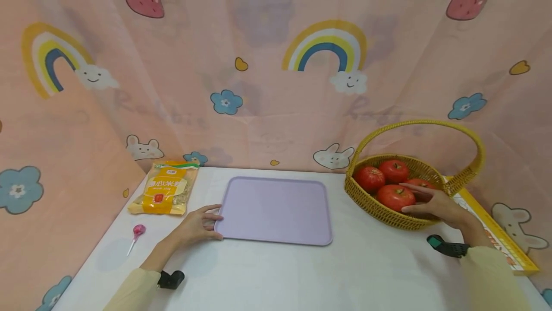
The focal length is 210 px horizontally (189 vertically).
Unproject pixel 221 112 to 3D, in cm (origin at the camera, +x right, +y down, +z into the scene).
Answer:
(-13.0, -13.3, 57.9)

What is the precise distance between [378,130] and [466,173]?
0.250m

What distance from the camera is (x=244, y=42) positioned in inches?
17.72

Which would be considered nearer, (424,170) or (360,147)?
(360,147)

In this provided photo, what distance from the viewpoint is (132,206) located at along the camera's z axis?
573mm

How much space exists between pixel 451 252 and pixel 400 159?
334 millimetres

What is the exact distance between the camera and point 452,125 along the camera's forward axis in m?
0.416

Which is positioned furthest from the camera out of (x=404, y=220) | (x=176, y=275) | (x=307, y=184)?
(x=307, y=184)

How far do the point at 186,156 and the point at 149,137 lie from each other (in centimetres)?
13.1

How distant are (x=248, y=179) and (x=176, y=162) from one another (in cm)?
26.0

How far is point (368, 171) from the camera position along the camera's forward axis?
23.52 inches

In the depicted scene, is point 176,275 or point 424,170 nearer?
point 176,275

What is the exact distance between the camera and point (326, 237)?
20.70 inches

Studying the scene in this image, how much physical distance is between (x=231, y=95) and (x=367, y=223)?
1.723 feet

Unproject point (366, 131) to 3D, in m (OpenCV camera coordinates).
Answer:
(0.284, -0.077, 0.604)

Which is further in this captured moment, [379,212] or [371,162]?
[371,162]

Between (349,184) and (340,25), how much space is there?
1.406 ft

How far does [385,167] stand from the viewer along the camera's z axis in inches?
24.44

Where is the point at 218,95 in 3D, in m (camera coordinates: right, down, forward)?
(-0.130, -0.174, 0.544)

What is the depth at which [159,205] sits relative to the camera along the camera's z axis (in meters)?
0.579

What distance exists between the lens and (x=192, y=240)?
0.483 meters

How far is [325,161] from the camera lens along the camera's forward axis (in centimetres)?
68.2

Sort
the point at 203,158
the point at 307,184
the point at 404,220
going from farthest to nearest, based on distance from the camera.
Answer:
1. the point at 203,158
2. the point at 307,184
3. the point at 404,220
